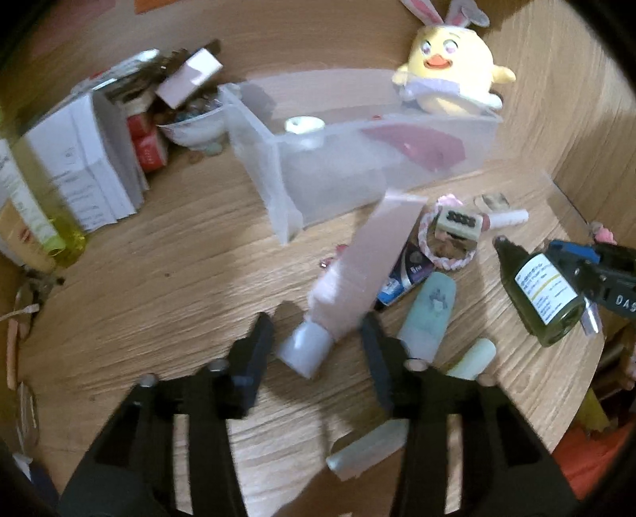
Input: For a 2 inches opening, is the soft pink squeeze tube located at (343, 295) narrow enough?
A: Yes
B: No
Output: A
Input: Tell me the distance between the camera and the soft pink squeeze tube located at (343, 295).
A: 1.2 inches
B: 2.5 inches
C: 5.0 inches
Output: C
